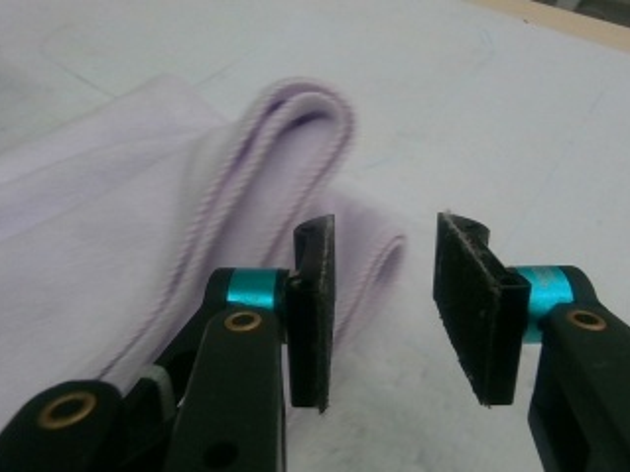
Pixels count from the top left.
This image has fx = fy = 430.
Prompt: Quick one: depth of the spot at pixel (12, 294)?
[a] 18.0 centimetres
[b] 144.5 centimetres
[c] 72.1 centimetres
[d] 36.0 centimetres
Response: a

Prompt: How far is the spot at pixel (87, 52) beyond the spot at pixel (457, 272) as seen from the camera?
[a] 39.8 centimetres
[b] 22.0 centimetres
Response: b

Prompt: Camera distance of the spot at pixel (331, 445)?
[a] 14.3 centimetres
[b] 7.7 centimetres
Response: a

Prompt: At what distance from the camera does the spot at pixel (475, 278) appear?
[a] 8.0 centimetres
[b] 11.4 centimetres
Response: a

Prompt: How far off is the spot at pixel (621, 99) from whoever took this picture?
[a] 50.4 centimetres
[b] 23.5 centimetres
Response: b

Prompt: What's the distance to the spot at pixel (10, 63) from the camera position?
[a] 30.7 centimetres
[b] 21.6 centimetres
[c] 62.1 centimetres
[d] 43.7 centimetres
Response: a

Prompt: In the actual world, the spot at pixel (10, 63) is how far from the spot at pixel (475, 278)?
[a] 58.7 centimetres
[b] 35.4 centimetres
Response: b

